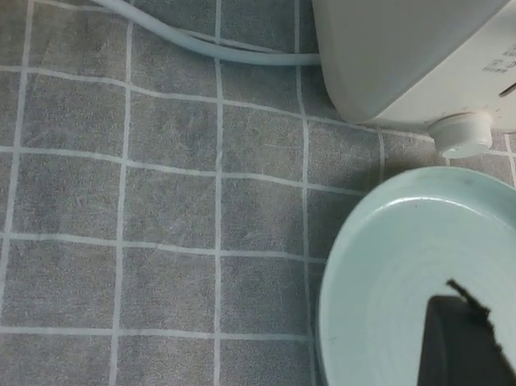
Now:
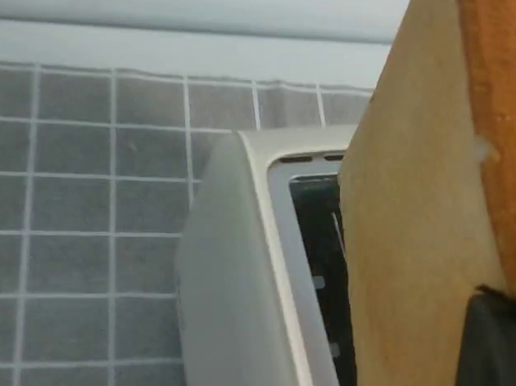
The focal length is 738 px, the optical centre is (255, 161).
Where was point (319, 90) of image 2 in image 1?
out of view
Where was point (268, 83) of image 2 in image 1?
out of view
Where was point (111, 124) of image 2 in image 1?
out of view
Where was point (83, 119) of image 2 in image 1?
out of view
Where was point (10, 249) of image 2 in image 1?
out of view
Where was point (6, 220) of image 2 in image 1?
out of view
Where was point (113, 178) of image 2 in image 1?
out of view
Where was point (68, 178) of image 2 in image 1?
out of view
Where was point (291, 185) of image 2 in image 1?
out of view
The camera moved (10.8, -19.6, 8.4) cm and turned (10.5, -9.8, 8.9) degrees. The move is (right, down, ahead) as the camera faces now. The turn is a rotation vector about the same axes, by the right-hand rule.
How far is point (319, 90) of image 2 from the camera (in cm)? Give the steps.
In image 1: out of view, so can't triangulate
Depth by eye ≈ 51.8 cm
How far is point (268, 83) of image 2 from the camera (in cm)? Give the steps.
In image 1: out of view, so can't triangulate
Depth by eye ≈ 50.8 cm
